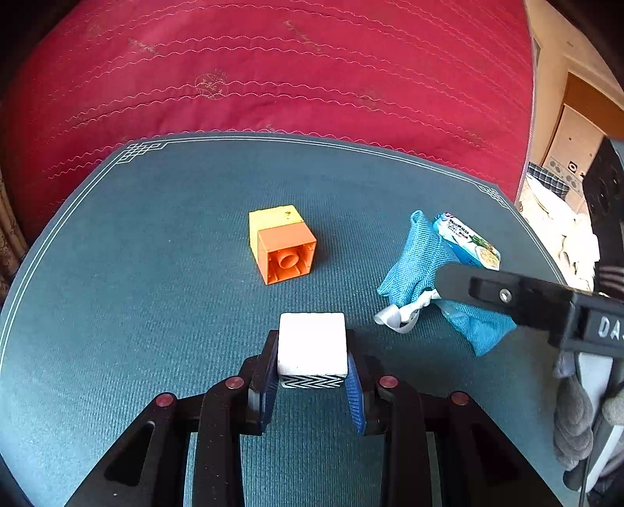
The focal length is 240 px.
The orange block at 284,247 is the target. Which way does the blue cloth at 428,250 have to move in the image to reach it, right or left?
left
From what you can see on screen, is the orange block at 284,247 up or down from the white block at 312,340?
up
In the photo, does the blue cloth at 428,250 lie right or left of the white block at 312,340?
right
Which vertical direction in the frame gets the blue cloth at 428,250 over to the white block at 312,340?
down
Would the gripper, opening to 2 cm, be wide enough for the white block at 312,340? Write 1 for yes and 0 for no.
0
